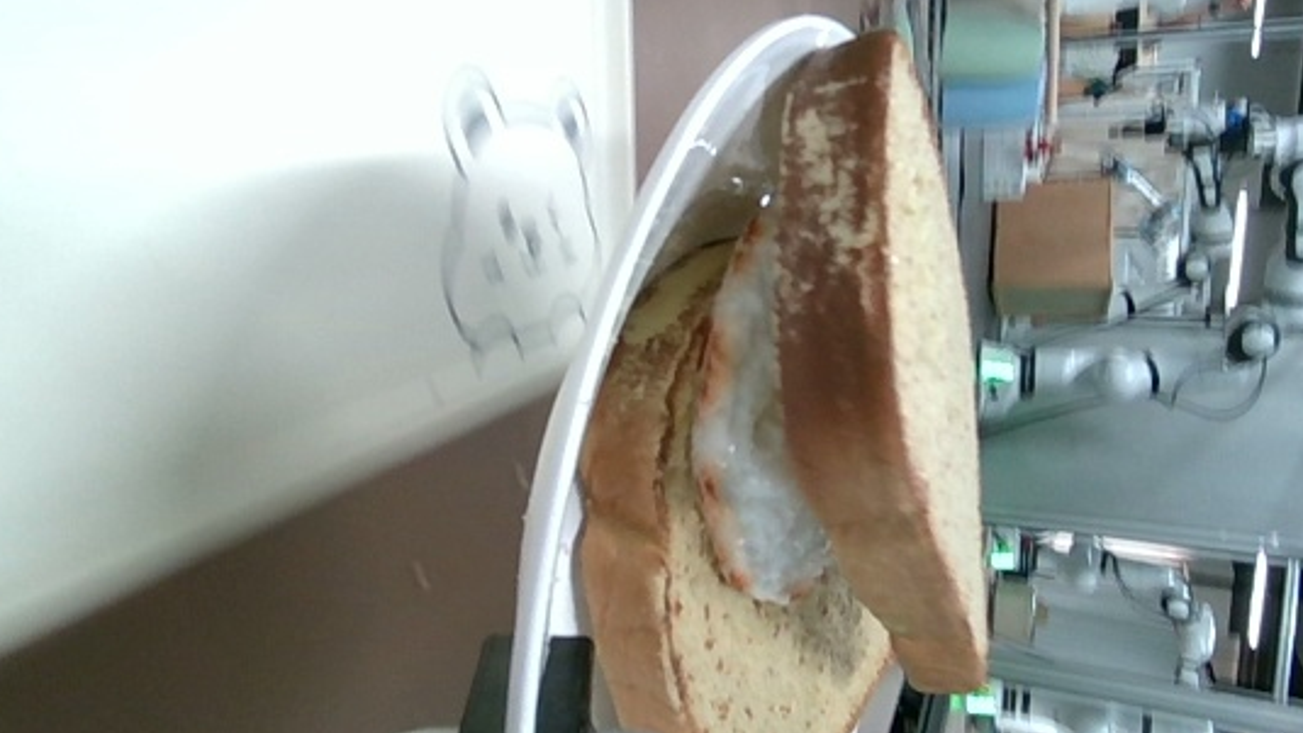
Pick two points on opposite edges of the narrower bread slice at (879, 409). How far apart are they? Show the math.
Actual span ~ 11.7 cm
Edges: (857, 39), (893, 642)
Apparent span = sqrt((893 - 857)**2 + (642 - 39)**2) = 604 px
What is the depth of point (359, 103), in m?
0.267
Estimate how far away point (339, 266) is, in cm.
26.3
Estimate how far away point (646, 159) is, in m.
0.457
